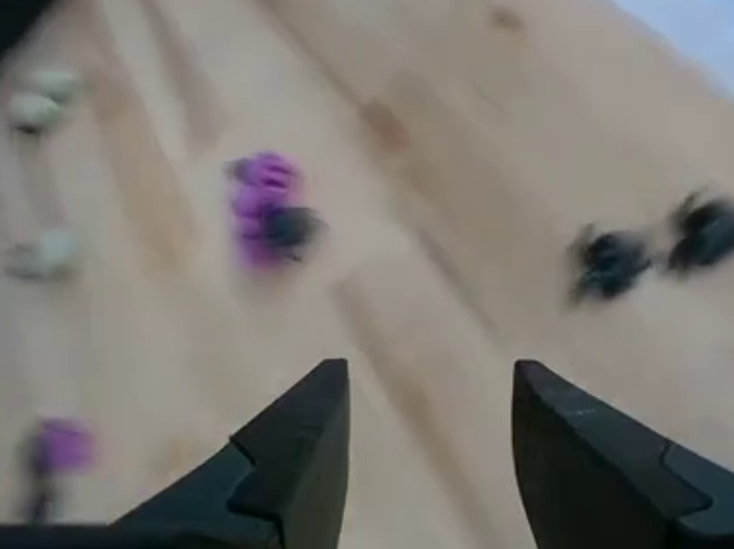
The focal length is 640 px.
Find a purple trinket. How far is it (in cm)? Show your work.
Location: (266, 206)
Edges: (234, 212), (296, 206)
Size in pixels = sqrt((296 - 234)**2 + (212 - 206)**2) = 62 px
Real size ~ 2.8 cm
Distance = focal length * real size / size in pixels = 640 * 2.8 / 62 = 28.9 cm
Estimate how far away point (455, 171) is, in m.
0.249
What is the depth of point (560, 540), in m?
0.086
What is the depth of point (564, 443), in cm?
8.3
